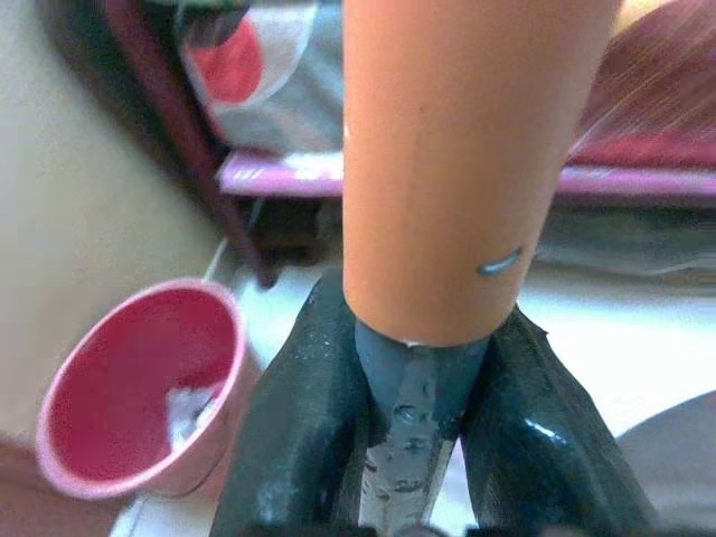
i need the depth for pixel (292, 131)
No need to be exact.
It's 64 centimetres away.
Depth estimate for the spot at (449, 169), please. No need to be exact.
About 5 centimetres from the camera.
Can you tell if pixel (52, 139) is more than 85 centimetres away from the camera? Yes or no?
No.
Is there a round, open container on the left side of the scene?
Yes, there is.
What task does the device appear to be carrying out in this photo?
The gripper appears to be grasping or holding an orange cylindrical object.
Looking at this photo, what's the depth of pixel (502, 22)? No need to be exact.
About 4 centimetres.
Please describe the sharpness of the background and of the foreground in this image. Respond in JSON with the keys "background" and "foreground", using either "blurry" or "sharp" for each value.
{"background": "blurry", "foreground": "sharp"}
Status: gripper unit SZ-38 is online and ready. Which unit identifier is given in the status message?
The status message gives the unit identifier SZ-38.
